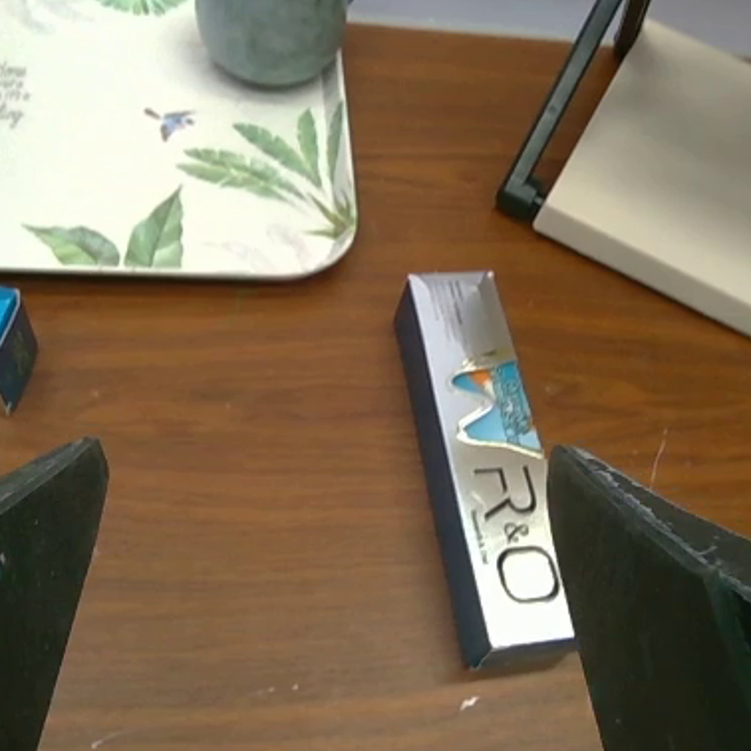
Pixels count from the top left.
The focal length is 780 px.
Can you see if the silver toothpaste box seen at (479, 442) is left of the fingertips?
No
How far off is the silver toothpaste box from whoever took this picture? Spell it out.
Thirty-five centimetres
